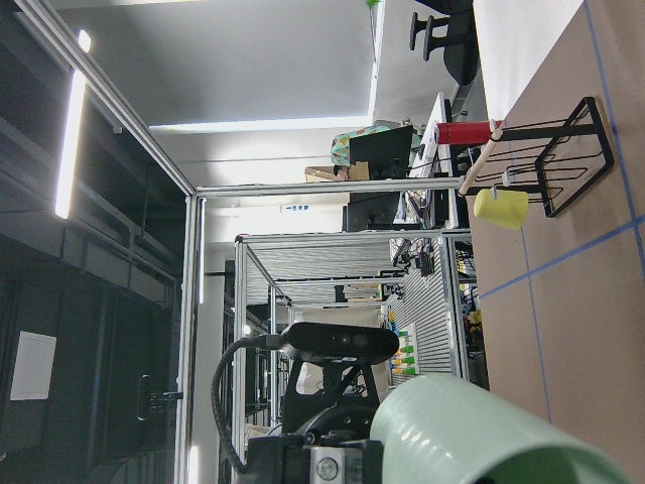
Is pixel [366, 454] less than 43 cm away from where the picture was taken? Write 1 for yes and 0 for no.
1
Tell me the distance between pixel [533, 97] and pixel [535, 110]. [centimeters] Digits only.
3.2
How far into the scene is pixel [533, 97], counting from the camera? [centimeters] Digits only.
101.5
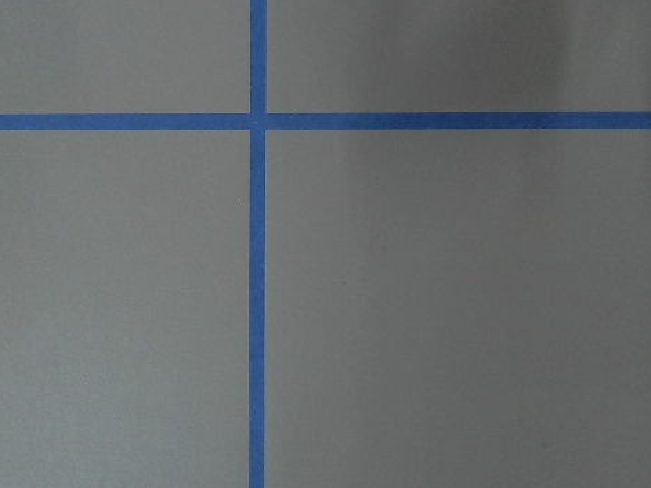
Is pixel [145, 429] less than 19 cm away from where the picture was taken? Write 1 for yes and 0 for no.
0
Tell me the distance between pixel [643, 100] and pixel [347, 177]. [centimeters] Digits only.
17.3
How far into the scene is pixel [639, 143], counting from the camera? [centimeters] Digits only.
37.9
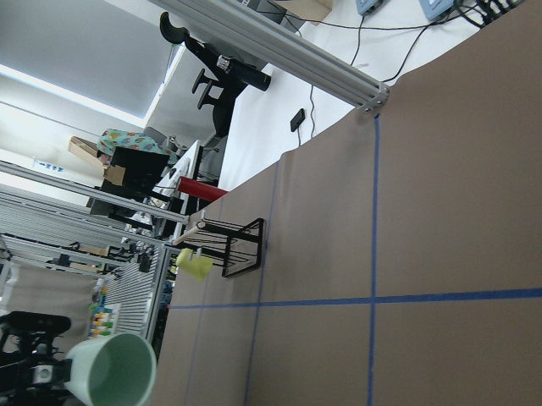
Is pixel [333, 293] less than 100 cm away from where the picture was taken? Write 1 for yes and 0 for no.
1
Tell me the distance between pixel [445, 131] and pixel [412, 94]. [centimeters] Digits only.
12.3
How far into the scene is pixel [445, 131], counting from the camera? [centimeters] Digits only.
59.7
